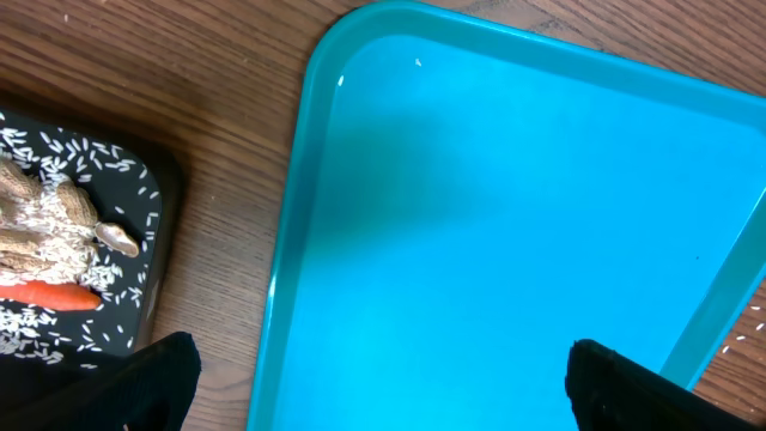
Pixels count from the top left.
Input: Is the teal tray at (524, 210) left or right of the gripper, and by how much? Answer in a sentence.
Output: The left/right gap between the gripper fingers and the teal tray measures 3.4 in right.
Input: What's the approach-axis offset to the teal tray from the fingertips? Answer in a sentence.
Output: Measured along the approach axis, the fingertips are short of the teal tray by 5.7 in.
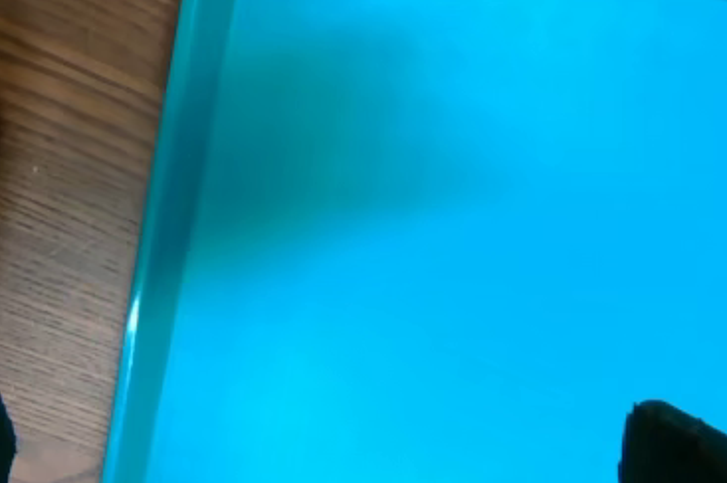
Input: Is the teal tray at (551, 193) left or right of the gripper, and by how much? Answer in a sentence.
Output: The left/right gap between the gripper fingers and the teal tray measures 3.4 in right.
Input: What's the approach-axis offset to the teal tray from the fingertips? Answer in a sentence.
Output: Measured along the approach axis, the fingertips are short of the teal tray by 5.7 in.
